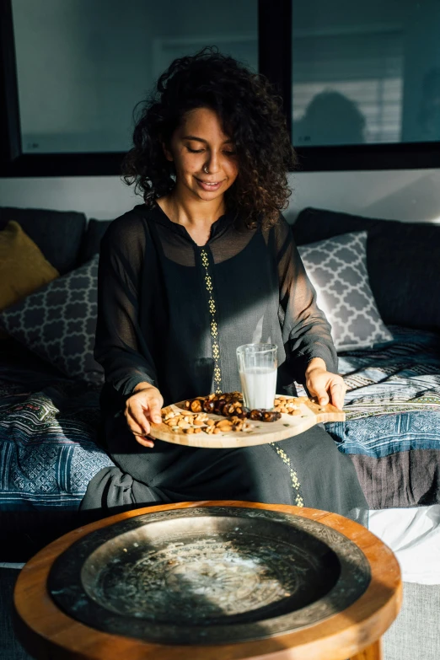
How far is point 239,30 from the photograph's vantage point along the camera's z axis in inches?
125

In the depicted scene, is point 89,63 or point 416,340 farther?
point 89,63

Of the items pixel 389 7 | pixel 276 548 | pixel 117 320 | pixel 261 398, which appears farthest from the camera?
pixel 389 7

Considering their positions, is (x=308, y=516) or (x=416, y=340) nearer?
(x=308, y=516)

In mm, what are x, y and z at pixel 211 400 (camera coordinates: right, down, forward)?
(-17, 139, 1503)

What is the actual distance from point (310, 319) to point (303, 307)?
0.04 meters

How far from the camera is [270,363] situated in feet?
4.88

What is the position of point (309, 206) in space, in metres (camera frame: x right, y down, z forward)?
(0.37, -0.52, 3.19)

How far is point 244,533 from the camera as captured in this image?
121cm

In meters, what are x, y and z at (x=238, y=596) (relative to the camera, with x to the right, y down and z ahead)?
(0.02, 0.36, 1.03)

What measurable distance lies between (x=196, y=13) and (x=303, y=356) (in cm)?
202

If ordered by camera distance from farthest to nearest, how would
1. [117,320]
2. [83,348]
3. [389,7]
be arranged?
[389,7] → [83,348] → [117,320]

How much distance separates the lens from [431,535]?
5.69 ft

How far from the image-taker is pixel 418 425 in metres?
1.87

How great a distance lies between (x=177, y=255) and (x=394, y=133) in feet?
5.45

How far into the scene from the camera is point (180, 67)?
1836 mm

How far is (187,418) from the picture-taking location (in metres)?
1.42

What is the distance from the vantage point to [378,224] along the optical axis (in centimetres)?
289

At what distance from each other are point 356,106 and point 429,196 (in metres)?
0.48

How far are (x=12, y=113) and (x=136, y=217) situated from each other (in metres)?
1.87

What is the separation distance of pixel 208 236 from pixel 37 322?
0.93 metres

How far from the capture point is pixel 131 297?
1786mm
